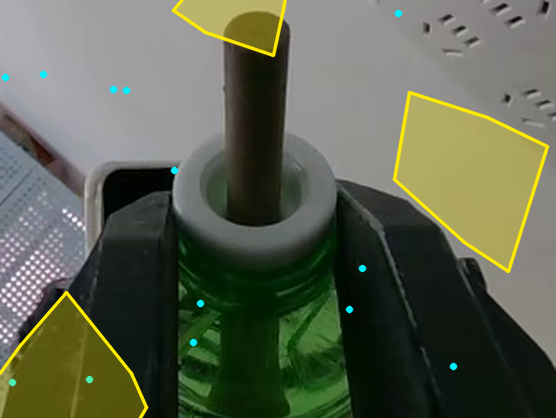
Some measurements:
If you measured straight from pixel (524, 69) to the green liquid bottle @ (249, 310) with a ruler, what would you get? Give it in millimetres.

194

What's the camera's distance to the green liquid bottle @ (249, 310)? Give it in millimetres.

95

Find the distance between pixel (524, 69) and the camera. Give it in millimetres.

254

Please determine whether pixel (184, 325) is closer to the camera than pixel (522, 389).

no

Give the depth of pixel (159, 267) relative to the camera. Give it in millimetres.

75

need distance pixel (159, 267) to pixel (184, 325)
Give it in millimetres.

23

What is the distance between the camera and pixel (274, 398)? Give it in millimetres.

103

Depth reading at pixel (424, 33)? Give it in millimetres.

268

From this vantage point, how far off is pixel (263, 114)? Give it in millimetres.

84

